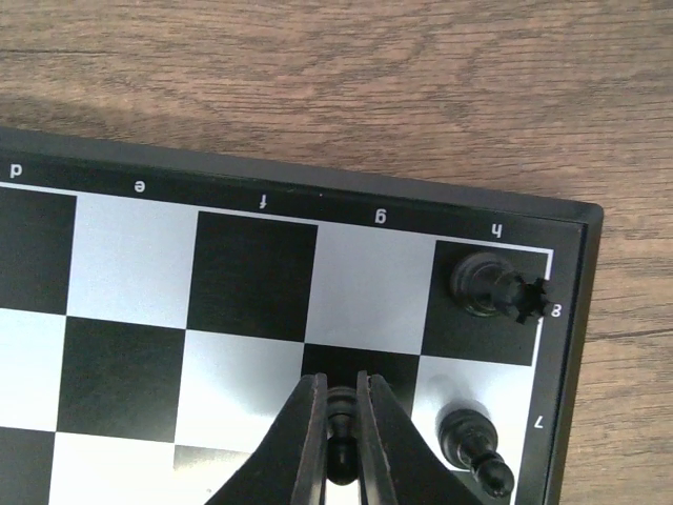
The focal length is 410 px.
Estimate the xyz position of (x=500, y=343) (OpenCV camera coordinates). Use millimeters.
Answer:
(45, 25, 112)

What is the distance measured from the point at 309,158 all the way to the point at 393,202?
0.104 feet

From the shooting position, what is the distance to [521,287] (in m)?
0.084

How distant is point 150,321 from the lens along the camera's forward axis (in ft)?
0.355

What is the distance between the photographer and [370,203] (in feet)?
0.356

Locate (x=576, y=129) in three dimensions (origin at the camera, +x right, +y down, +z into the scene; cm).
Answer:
(7.5, -3.8, 12.7)

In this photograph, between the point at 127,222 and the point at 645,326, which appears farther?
the point at 645,326

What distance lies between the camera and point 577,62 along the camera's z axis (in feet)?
0.412

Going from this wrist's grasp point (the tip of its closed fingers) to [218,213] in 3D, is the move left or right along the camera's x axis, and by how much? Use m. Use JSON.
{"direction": "left", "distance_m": 0.032}

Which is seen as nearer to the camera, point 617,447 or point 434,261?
point 434,261

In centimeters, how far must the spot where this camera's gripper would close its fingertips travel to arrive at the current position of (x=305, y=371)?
1.8

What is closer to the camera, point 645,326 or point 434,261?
point 434,261

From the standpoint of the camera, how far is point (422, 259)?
11.0 centimetres

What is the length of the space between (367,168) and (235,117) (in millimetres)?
43

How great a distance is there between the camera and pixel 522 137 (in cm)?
12.6

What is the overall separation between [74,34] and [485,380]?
15.5 centimetres

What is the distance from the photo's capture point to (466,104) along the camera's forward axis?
0.410ft

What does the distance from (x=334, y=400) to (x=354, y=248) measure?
0.040 meters

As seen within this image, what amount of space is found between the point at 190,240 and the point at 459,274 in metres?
0.070

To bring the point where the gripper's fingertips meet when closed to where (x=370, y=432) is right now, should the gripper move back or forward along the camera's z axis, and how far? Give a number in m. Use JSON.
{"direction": "back", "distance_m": 0.027}

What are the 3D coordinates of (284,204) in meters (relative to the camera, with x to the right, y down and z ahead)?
(-0.013, -0.013, 0.108)

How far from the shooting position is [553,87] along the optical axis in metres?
0.126

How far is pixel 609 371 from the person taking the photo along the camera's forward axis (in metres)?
0.131

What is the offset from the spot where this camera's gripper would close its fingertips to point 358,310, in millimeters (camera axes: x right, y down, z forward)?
(5, -19, 15)

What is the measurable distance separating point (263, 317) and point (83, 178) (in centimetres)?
5.9
